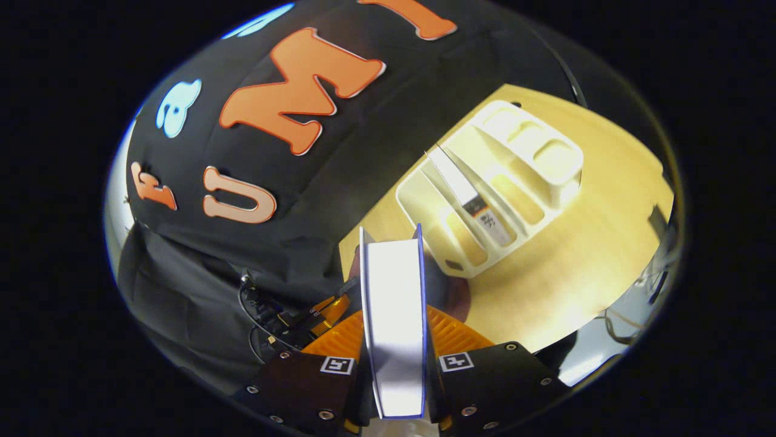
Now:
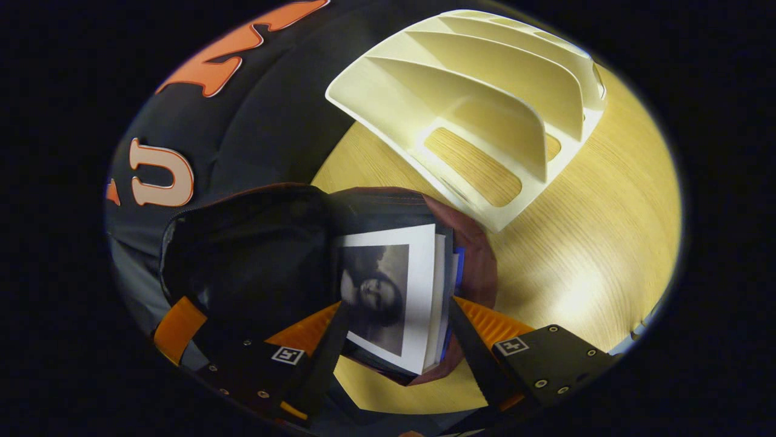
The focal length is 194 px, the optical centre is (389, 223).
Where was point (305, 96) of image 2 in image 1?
[371, 162]
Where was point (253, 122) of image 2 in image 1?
[334, 179]
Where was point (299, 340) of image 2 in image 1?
on the gripper
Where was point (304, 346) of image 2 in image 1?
on the gripper
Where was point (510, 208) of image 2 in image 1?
[484, 264]
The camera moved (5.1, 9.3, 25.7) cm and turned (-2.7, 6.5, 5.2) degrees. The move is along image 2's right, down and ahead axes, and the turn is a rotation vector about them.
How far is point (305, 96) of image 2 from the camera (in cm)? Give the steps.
In image 1: (371, 162)
Lens distortion: too large to triangulate
Depth by eye ~ 33.9 cm
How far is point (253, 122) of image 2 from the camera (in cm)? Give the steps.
In image 1: (334, 179)
Lens distortion: too large to triangulate
Depth by eye ~ 30.1 cm
